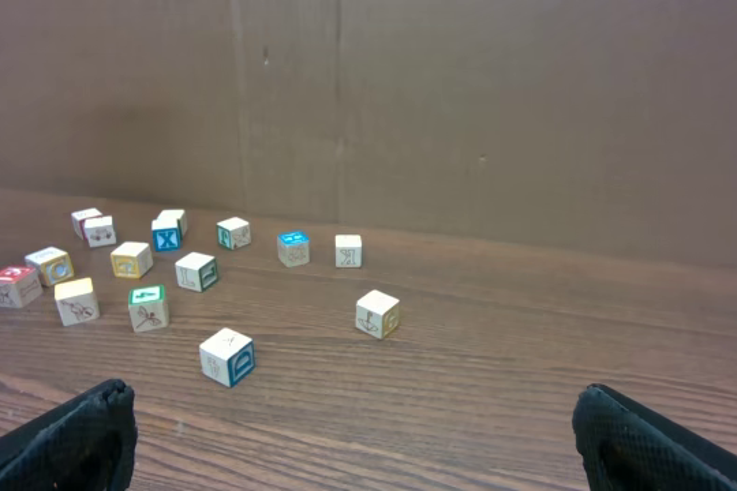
### After turning this image 90 degrees to the left, is the block @ 227,355 in the top or bottom half?
Bottom.

### Would you be wrong to say the block @ 227,355 is in neither the centre nor the left of the picture?
Yes.

